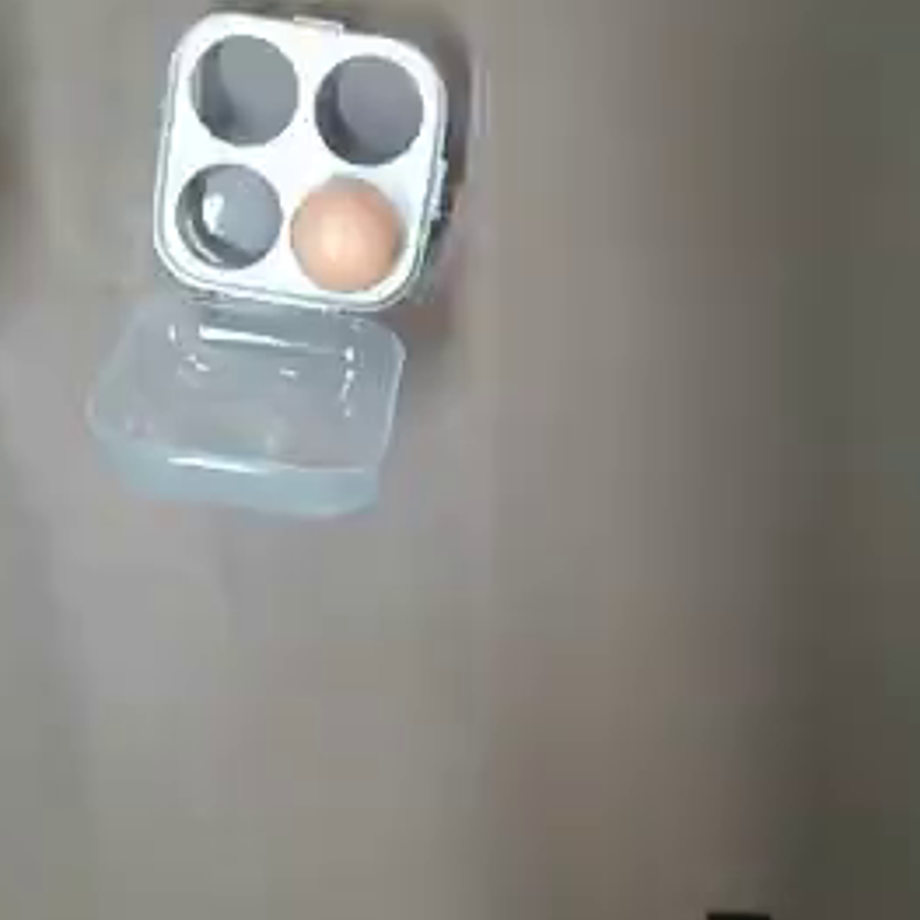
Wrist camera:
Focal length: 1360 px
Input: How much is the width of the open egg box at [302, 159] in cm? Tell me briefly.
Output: The real width of the open egg box at [302, 159] is roughly 9.7 centimeters.
